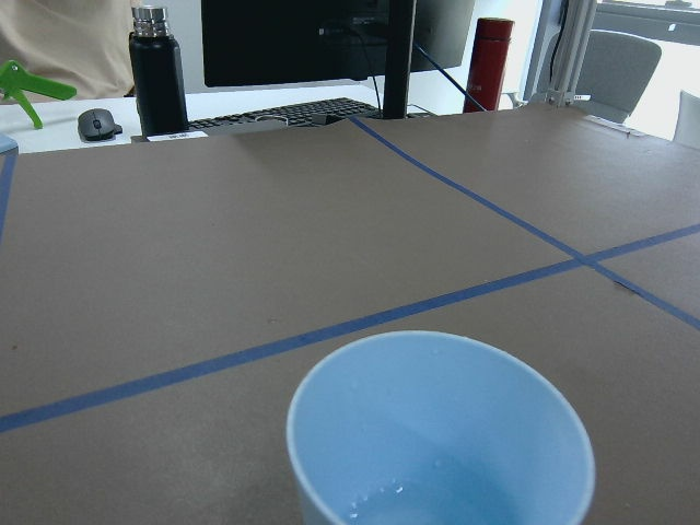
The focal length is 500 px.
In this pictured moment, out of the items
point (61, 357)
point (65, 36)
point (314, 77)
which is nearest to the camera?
point (61, 357)

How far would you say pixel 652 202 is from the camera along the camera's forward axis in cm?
50.6

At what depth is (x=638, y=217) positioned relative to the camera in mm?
471

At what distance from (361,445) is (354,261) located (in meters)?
0.188

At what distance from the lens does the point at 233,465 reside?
0.216 metres

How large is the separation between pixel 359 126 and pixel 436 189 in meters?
0.224

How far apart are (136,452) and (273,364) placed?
79 millimetres

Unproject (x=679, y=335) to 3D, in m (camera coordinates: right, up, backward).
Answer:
(0.206, -0.047, -0.314)

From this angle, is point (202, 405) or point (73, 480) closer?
point (73, 480)

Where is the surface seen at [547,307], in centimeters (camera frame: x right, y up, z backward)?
(13.0, -3.1, -33.3)

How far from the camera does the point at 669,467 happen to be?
0.226m

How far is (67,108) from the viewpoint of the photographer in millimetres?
1056

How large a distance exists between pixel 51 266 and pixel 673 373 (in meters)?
0.396

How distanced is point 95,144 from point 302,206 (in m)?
0.593

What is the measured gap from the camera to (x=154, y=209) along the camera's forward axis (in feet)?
1.415

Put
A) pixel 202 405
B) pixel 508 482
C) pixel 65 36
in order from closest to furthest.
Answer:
1. pixel 508 482
2. pixel 202 405
3. pixel 65 36

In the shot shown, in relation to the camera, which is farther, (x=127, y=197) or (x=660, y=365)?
(x=127, y=197)

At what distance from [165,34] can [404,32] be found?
13.44 inches

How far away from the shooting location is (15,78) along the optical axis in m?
0.883

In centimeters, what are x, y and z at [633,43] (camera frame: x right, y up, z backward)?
(100.7, 77.3, -178.5)

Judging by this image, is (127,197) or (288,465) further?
(127,197)

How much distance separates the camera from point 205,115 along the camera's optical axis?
39.70 inches

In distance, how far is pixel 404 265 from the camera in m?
0.371
